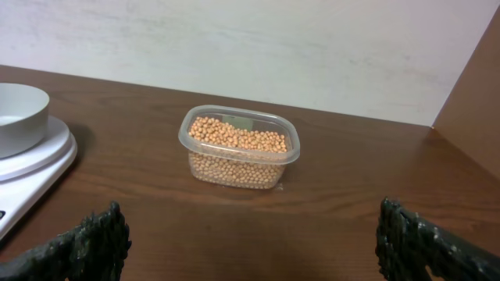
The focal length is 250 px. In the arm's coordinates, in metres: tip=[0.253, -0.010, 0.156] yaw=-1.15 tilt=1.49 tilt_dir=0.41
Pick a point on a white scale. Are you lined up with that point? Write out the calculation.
White scale: pixel (32, 168)
Spot straight below the gripper: below the picture
Error right in the picture ≈ -0.222 m
Error up in the picture ≈ 0.157 m
Picture right, in the arm's axes = (cos(yaw), sin(yaw)) = (cos(-1.15), sin(-1.15)) = (0.408, -0.913)
Picture up, in the arm's axes = (-sin(yaw), cos(yaw)) = (0.913, 0.408)
Move = error right * picture right + error up * picture up = -0.222 * (0.408, -0.913) + 0.157 * (0.913, 0.408) = (0.053, 0.267) m
Goal = tip + move = (0.253, -0.010) + (0.053, 0.267) = (0.306, 0.257) m
Length of the move = sqrt(0.053^2 + 0.267^2) = 0.272 m
Lined up (within 0.02 m)? 0.272 >= 0.02, so no
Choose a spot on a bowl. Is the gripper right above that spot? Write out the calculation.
Bowl: pixel (23, 98)
Spot straight below the gripper: below the picture
Error right in the picture ≈ -0.276 m
Error up in the picture ≈ 0.235 m
Picture right, in the arm's axes = (cos(yaw), sin(yaw)) = (cos(-1.15), sin(-1.15)) = (0.408, -0.913)
Picture up, in the arm's axes = (-sin(yaw), cos(yaw)) = (0.913, 0.408)
Move = error right * picture right + error up * picture up = -0.276 * (0.408, -0.913) + 0.235 * (0.913, 0.408) = (0.102, 0.348) m
Goal = tip + move = (0.253, -0.010) + (0.102, 0.348) = (0.355, 0.338) m
Length of the move = sqrt(0.102^2 + 0.348^2) = 0.363 m
Lined up (within 0.02 m)? 0.363 >= 0.02, so no
